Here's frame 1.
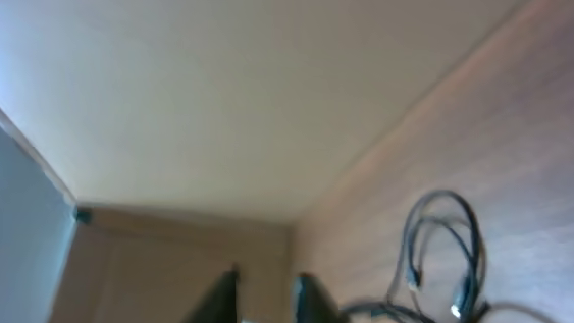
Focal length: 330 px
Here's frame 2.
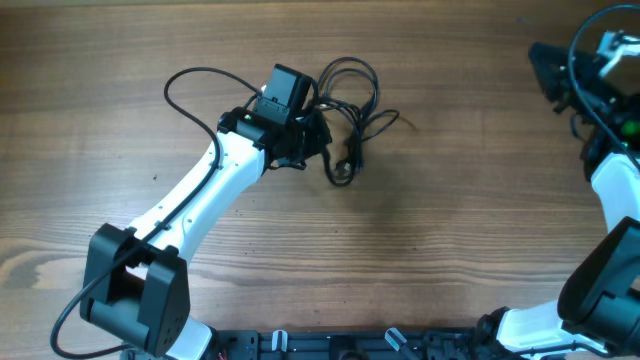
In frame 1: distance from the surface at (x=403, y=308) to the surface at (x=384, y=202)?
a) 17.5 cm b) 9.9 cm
a)
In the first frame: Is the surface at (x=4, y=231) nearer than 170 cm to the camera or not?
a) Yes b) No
b)
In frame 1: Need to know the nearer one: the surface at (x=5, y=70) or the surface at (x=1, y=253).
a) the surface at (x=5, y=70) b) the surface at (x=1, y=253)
a)
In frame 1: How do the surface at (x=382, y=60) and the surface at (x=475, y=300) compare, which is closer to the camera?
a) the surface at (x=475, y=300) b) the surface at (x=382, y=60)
a)
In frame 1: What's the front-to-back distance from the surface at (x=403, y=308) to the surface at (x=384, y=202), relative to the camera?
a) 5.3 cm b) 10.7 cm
b)
